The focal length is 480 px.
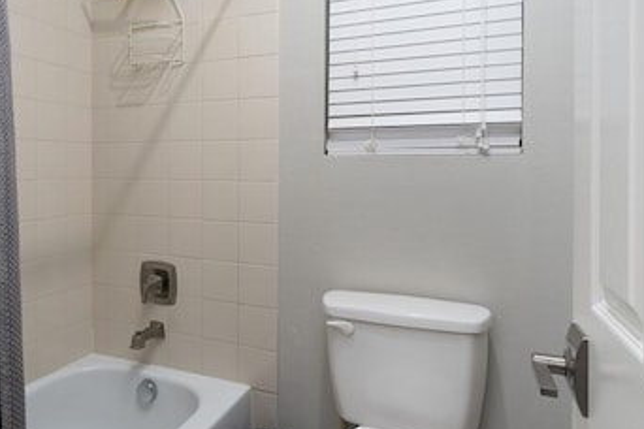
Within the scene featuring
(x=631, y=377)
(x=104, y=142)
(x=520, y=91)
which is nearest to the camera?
(x=631, y=377)

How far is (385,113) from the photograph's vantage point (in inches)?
62.1

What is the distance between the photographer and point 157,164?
1.74 metres

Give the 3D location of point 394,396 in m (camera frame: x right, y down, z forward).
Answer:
(0.18, 0.50, 1.46)

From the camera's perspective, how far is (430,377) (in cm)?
144

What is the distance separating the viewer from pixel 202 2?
1643 millimetres

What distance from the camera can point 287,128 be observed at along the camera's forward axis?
1625mm

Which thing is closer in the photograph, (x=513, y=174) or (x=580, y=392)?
(x=580, y=392)

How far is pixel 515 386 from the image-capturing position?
1.54 metres

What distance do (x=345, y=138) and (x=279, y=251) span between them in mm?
443

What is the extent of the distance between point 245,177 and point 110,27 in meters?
0.85

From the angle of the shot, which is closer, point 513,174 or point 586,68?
point 586,68

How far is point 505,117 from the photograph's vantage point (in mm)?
1496

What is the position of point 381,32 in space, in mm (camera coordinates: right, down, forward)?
(171, -586, 1557)

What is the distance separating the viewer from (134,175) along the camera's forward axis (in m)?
1.76

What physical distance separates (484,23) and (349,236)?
0.74 metres

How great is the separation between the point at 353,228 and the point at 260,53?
0.67m

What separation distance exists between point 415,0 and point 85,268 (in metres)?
1.55

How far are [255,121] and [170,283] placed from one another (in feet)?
2.26

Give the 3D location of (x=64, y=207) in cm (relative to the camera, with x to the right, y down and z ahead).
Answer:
(-99, -2, 167)

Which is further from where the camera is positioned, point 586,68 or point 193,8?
point 193,8

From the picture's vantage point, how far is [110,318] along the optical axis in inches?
72.6

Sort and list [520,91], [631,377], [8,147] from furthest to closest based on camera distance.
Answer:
1. [520,91]
2. [8,147]
3. [631,377]
